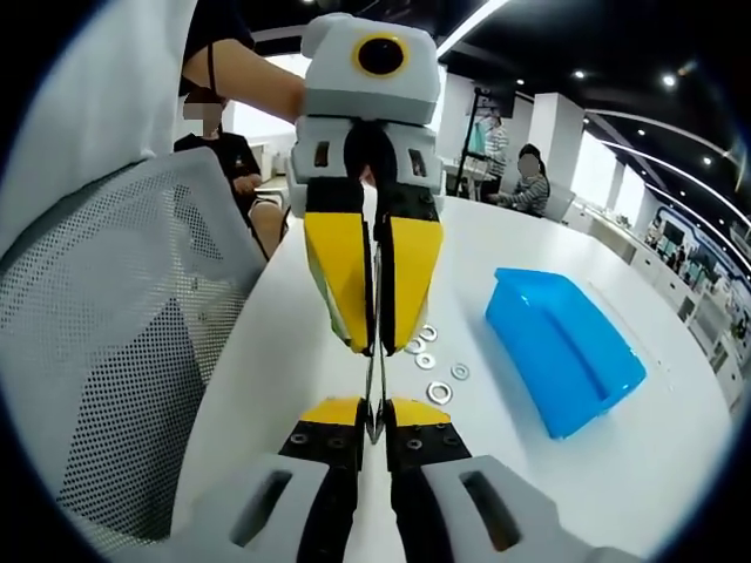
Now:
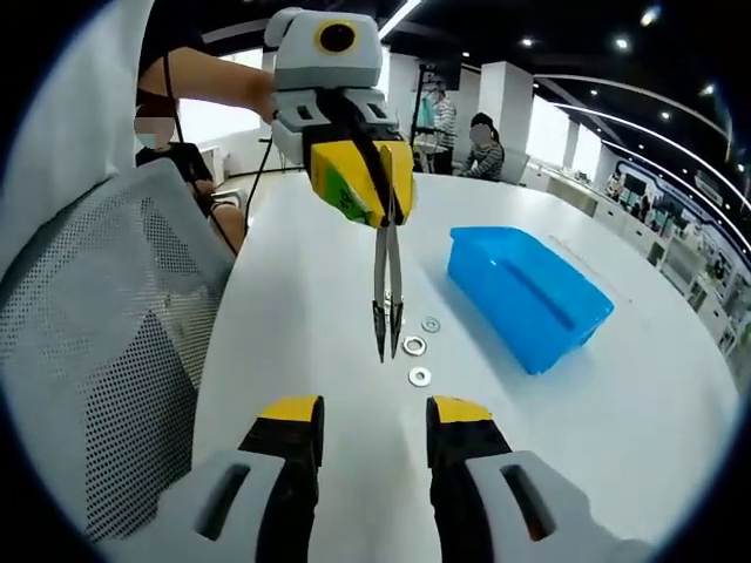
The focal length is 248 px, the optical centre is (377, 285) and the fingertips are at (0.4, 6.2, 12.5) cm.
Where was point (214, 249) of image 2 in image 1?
[246, 248]
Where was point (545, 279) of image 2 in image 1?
[584, 337]
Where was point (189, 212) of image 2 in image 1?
[225, 207]
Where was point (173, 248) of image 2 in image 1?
[203, 239]
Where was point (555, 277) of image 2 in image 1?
[594, 335]
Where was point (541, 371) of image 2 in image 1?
[564, 435]
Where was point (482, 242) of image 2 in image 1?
[527, 287]
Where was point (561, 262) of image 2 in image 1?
[603, 319]
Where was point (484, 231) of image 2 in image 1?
[529, 275]
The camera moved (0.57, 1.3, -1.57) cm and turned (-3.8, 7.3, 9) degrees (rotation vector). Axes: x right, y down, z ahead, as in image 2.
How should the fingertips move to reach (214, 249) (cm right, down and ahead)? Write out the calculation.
Match in image 1: (246, 248)
Lens distortion: too large to triangulate
Estimated depth ~ 24.5 cm
Right of the camera ~ -19.2 cm
Down from the camera ~ -4.3 cm
From the fingertips = (right, down, depth) - fingertips = (-19.2, -4.3, 24.5) - (0.4, 6.2, 12.5) = (-19.6, -10.5, 12.0) cm
Between the fingers? no
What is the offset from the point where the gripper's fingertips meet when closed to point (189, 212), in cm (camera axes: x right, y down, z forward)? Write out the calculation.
Match in image 1: (225, 207)
Lens distortion: too large to triangulate
Estimated depth ~ 20.9 cm
Right of the camera ~ -20.8 cm
Down from the camera ~ -8.1 cm
From the fingertips = (right, down, depth) - fingertips = (-20.8, -8.1, 20.9) - (0.4, 6.2, 12.5) = (-21.2, -14.3, 8.4) cm
Between the fingers? no
